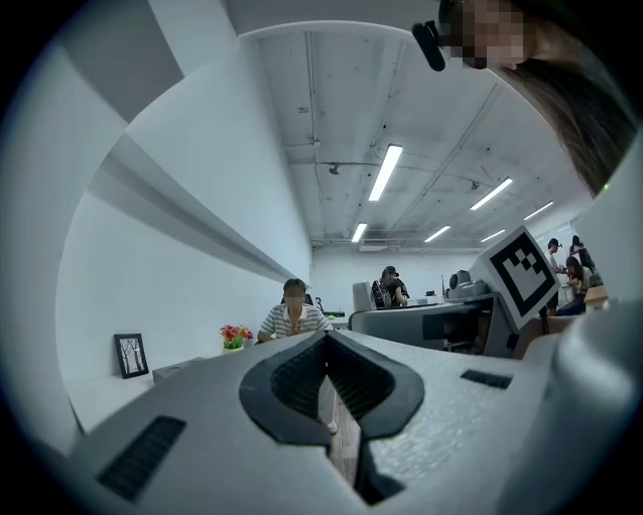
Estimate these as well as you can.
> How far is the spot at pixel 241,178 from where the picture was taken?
Approx. 0.88 m
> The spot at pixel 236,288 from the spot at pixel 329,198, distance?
Approx. 2.66 m
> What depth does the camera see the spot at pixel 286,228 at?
Approx. 2.04 m
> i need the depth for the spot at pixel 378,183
Approx. 2.19 m
